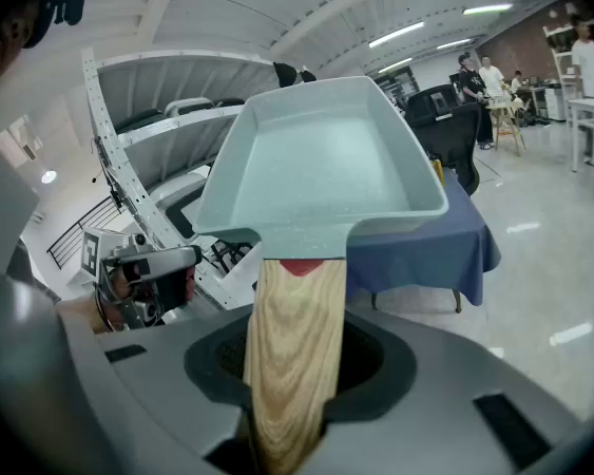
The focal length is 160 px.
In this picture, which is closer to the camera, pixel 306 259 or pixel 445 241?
pixel 306 259

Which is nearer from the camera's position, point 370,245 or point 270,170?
point 270,170

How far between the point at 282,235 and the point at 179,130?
685 mm

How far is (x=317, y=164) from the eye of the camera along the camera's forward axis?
14.1 centimetres

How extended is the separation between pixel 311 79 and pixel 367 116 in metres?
1.628

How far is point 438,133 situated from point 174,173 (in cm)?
161.7

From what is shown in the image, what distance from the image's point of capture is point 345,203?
0.129 m

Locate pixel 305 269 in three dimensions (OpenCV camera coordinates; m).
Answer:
(0.004, 0.017, 0.083)

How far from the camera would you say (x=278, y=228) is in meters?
0.096

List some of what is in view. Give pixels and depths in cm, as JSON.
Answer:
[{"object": "pale blue-green rectangular pan", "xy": [325, 170], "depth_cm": 13.8}]

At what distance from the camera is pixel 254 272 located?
95.3 centimetres

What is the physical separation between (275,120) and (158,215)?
0.449 meters

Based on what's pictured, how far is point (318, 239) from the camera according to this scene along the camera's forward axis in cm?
9.0

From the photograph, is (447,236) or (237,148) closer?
(237,148)

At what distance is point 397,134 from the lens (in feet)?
0.374

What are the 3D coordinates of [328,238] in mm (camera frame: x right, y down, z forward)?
(18, 0, 90)

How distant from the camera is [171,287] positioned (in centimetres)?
18.7

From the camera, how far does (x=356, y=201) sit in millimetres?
127
